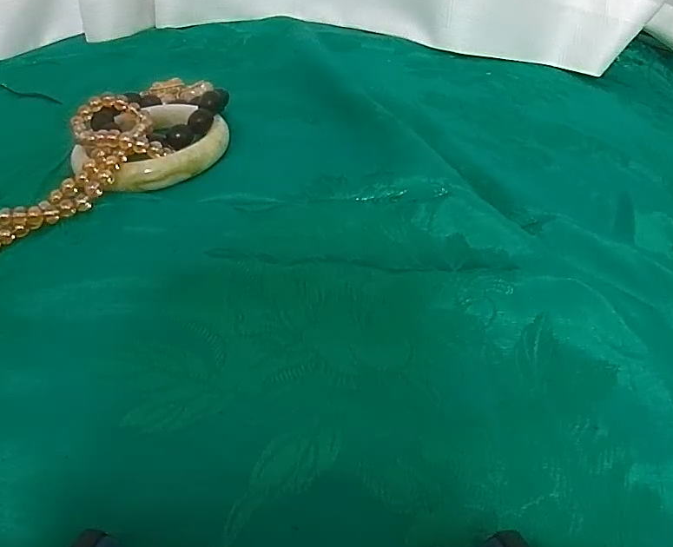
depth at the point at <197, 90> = 30 centimetres
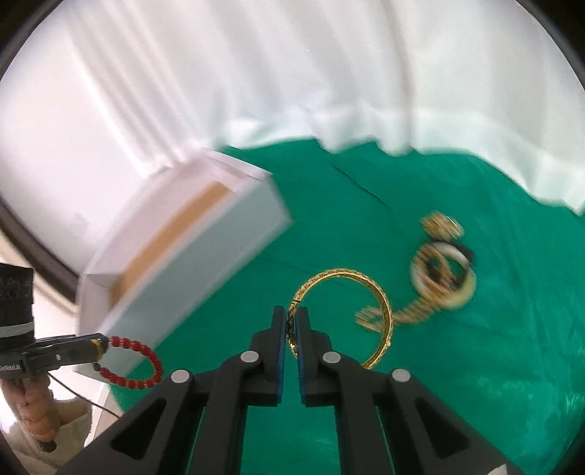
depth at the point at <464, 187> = 26 centimetres
